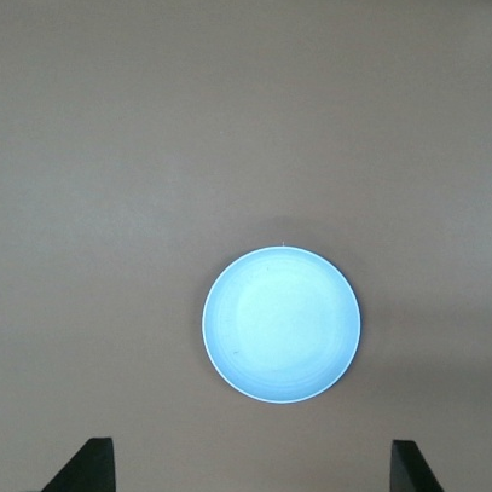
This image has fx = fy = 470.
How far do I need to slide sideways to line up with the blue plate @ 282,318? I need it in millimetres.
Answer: 10 millimetres right
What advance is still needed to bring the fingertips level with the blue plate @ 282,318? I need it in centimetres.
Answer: roughly 44 centimetres
